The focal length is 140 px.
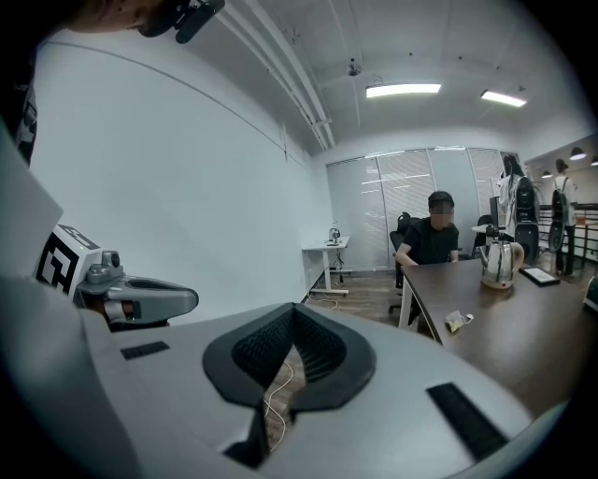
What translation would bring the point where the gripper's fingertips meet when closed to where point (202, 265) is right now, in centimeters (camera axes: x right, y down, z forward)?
(-56.0, 12.7, 64.8)

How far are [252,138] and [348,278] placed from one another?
8.741 feet

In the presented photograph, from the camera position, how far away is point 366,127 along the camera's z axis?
241.3 cm

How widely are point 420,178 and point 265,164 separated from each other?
2896mm

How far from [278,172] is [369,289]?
2.13 metres

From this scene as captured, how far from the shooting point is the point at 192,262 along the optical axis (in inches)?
27.49

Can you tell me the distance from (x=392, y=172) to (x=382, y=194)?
50.0 centimetres

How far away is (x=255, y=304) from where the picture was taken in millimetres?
1106

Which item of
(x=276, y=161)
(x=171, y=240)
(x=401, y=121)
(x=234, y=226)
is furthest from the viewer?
(x=401, y=121)

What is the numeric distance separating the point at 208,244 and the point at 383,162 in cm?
322.5

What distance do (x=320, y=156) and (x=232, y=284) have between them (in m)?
3.06

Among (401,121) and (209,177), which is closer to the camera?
(209,177)

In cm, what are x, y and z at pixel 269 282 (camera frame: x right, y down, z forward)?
(-25.6, 44.7, 130.5)

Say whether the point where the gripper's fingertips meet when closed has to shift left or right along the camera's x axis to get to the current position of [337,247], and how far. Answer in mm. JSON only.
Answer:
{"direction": "right", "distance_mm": 558}

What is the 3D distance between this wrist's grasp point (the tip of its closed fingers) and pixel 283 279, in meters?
1.49

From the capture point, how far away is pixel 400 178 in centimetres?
233.1

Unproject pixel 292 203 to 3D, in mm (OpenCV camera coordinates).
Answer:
(-46, -435, 1898)

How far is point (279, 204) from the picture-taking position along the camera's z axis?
1.60 m

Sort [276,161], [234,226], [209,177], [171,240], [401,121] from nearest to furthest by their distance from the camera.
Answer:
1. [171,240]
2. [209,177]
3. [234,226]
4. [276,161]
5. [401,121]

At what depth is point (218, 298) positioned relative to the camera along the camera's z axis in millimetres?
815

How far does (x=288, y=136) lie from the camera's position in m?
1.96

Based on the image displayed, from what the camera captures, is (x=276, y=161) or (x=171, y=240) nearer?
(x=171, y=240)

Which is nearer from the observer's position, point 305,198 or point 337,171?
point 305,198

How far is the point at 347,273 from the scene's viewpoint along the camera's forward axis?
2.83 m

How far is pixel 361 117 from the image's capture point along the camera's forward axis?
239.7cm

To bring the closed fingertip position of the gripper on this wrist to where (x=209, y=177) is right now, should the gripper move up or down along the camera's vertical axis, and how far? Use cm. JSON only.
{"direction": "up", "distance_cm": 44.7}

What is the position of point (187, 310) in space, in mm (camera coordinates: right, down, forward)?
(-128, 88, 131)
